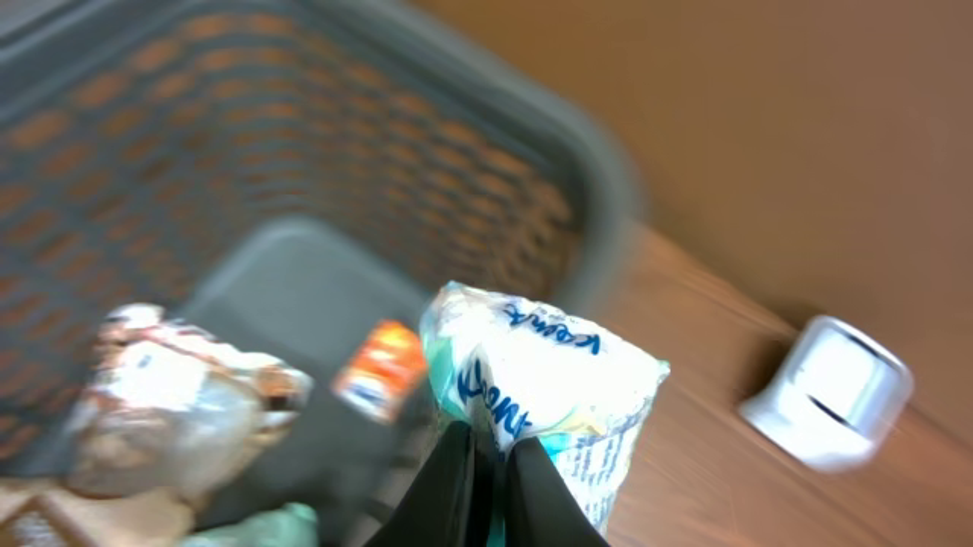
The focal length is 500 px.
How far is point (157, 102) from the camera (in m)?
0.304
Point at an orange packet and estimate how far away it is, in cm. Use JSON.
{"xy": [383, 373], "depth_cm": 40.9}
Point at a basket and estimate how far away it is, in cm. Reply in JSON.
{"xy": [282, 161], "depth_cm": 41.5}
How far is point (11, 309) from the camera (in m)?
0.292
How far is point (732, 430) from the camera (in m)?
0.521
